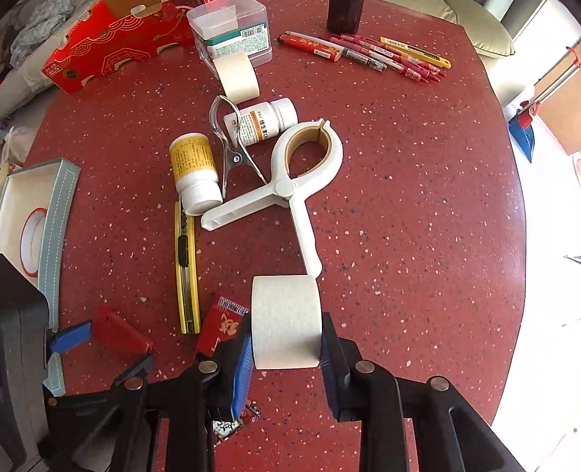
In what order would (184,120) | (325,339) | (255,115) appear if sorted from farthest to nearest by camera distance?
(184,120)
(255,115)
(325,339)

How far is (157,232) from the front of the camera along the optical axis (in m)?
0.200

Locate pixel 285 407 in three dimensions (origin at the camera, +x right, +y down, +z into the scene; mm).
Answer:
(-4, 144, 173)

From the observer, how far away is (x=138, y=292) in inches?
7.50

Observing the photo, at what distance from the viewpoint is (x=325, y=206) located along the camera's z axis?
0.203 metres

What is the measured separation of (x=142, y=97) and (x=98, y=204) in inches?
5.56

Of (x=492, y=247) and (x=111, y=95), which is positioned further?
(x=111, y=95)

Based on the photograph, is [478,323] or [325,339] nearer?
[325,339]

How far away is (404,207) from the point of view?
0.666ft

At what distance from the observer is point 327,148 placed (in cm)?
20.0

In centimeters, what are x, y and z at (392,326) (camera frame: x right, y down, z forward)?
(8.6, 7.4, 18.5)

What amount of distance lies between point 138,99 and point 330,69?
23.0 cm

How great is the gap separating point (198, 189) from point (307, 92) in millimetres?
151

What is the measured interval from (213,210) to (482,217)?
0.259 m

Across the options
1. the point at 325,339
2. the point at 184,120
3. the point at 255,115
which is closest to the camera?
the point at 325,339

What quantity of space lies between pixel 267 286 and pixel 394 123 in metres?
0.210

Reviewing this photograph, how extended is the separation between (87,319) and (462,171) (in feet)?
1.386

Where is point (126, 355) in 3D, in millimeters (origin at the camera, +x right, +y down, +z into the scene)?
(-157, 111, 179)

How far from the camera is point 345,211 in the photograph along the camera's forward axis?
0.202 m

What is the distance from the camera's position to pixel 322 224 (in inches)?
7.90

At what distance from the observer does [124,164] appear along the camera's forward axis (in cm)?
21.3

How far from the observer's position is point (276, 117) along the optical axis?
0.186 meters

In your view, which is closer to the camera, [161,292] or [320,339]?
[320,339]
